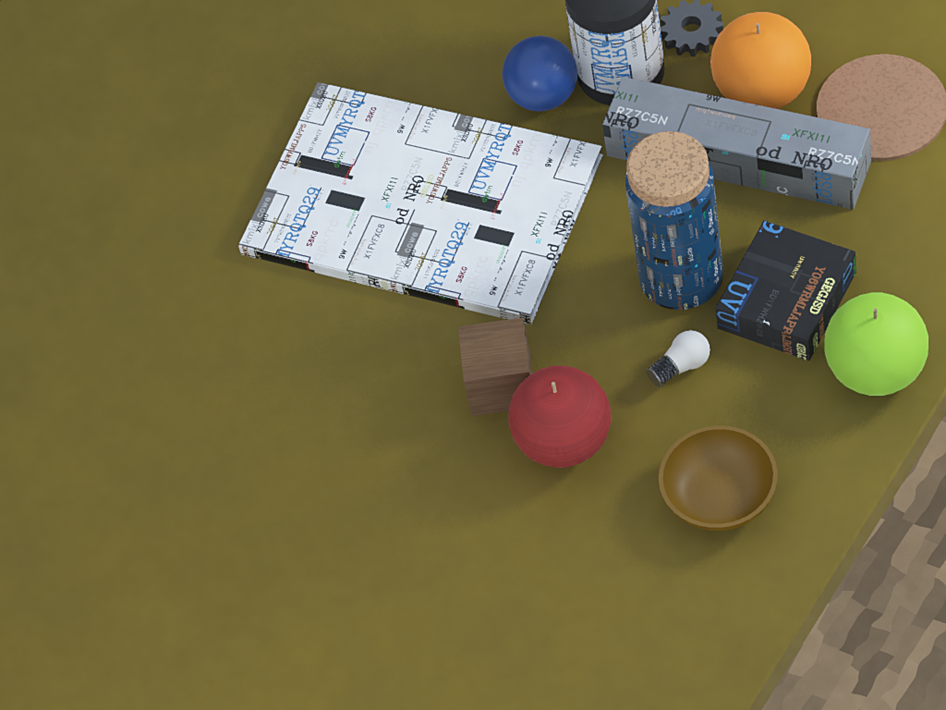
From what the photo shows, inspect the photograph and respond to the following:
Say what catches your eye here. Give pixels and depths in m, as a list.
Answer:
- bowl (718, 477): 2.210 m
- box (746, 140): 2.320 m

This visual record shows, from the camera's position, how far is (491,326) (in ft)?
7.385

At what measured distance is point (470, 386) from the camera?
7.334ft

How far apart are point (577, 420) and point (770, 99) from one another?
31.8 centimetres

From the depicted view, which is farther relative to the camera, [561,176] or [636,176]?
[561,176]

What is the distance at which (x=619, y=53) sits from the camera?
2.350m

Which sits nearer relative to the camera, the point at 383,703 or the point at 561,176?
the point at 383,703

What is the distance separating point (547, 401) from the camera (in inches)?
86.16

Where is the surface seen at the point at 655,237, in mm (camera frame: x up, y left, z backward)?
(82, -127, -2217)

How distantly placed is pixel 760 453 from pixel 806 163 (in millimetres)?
235

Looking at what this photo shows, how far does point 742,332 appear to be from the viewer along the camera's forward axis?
2268 millimetres

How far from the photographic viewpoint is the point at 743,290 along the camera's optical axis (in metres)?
2.263

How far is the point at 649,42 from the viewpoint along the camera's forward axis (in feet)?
7.742

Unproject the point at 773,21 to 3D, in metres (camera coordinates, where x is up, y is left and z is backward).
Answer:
(0.246, -0.222, -2.344)

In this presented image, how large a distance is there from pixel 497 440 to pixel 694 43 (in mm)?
370

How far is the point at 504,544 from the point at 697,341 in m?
0.201

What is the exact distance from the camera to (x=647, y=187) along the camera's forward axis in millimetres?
2181
